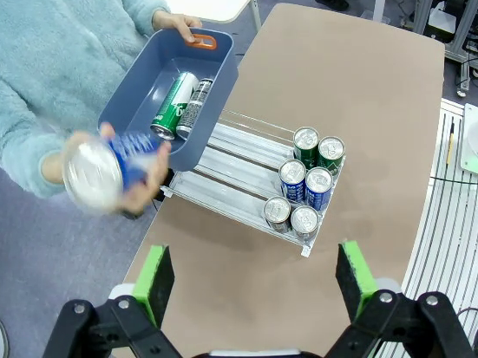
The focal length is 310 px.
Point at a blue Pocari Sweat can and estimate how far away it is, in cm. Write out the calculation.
Pixel: (291, 171)
Edges: (281, 181), (304, 181)
Apparent size = 304 - 281 = 23 px
True size ≈ 4.2 cm
Distance = focal length * true size / apparent size = 310 * 4.2 / 23 = 56.6 cm
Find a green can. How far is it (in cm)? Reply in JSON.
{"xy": [173, 106], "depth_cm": 56.3}
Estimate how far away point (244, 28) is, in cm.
226.6
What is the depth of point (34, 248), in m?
1.675
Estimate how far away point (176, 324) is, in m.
0.616
